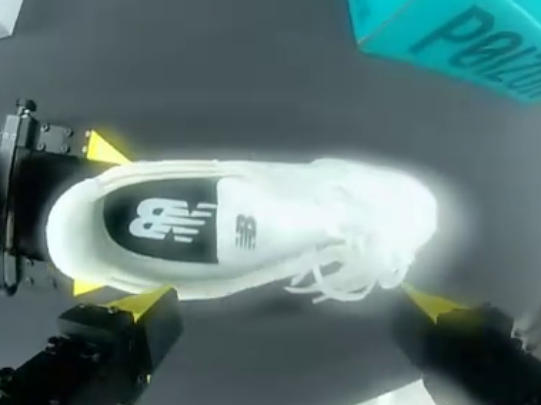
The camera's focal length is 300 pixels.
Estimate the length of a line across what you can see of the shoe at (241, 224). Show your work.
Actual size ≈ 7.7 cm
Opposite edges: (241, 161), (241, 290)
Size in the image = 290 - 161 = 129 px
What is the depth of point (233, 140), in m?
0.248
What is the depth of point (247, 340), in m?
0.238
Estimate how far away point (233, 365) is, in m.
0.232
